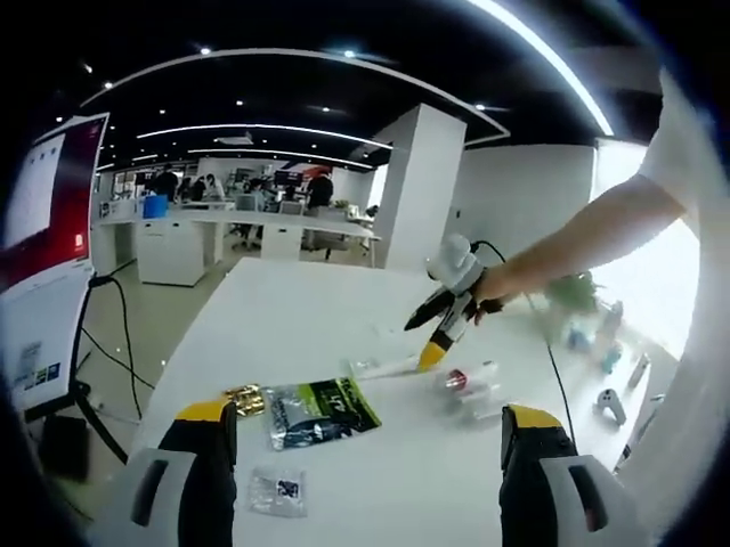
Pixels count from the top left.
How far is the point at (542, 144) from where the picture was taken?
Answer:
About 1.92 meters
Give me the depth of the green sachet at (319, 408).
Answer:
About 0.33 meters
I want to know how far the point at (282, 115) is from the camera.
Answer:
About 3.49 meters
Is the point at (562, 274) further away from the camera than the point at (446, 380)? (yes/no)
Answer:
No
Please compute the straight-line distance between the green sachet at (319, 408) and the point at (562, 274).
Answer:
About 0.41 meters
